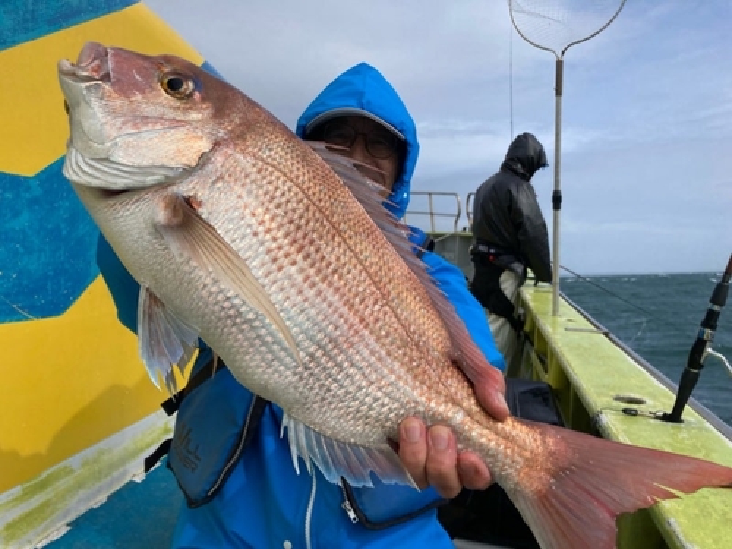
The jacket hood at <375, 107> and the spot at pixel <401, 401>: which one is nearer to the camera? the spot at pixel <401, 401>
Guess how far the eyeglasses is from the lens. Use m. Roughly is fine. roughly 1.7 m
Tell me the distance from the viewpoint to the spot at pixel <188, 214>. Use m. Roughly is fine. roughly 1.1 m
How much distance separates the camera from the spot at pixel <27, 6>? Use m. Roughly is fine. roughly 1.7 m
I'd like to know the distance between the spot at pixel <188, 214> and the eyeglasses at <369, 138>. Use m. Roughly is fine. roughly 0.7 m
